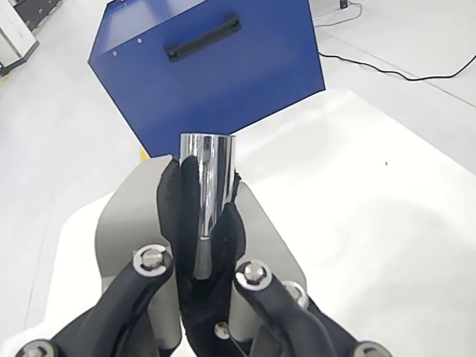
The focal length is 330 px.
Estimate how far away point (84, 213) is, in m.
0.638
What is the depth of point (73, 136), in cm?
254.5
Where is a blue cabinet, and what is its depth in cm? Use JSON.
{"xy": [212, 64], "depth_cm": 61.0}
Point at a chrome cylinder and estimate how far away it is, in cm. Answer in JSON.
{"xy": [207, 176], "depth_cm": 11.1}
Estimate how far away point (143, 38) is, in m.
0.575
